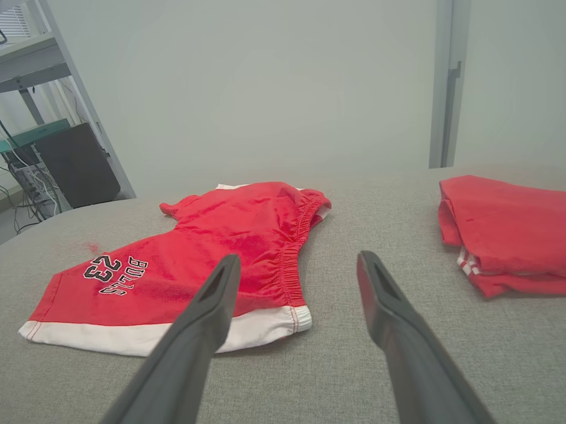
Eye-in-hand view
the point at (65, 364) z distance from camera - 10.7 in
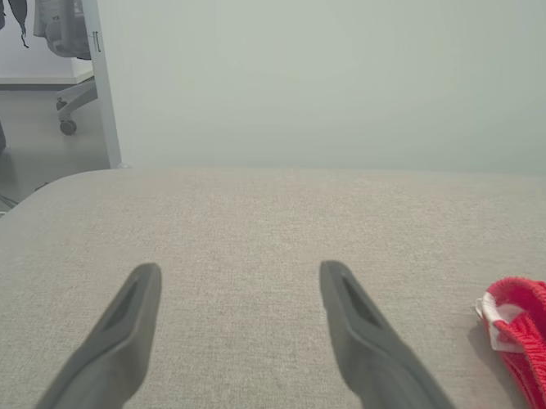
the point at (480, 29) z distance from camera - 30.1 in
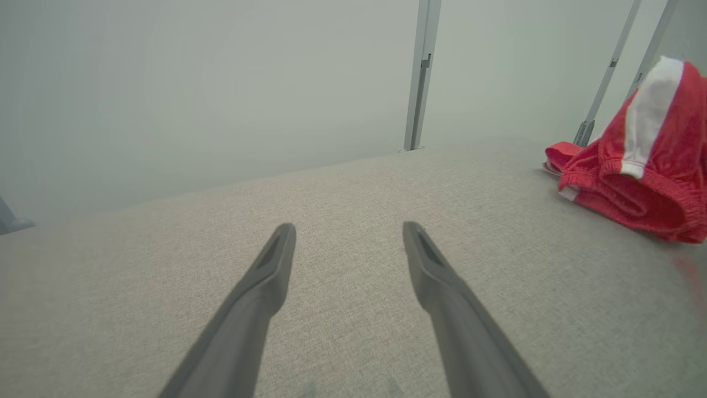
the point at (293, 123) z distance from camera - 27.0 in
